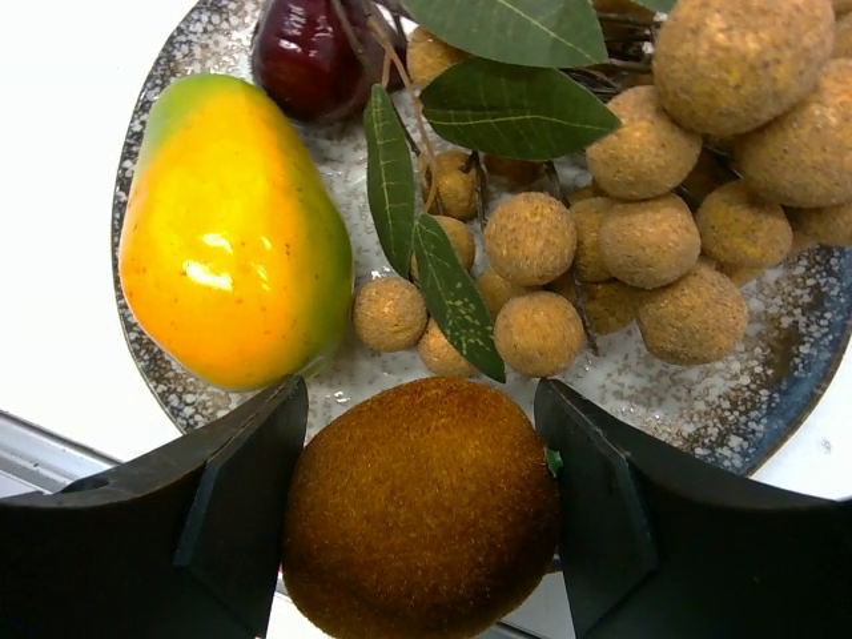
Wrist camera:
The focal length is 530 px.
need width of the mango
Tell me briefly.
Looks like 6.4 cm.
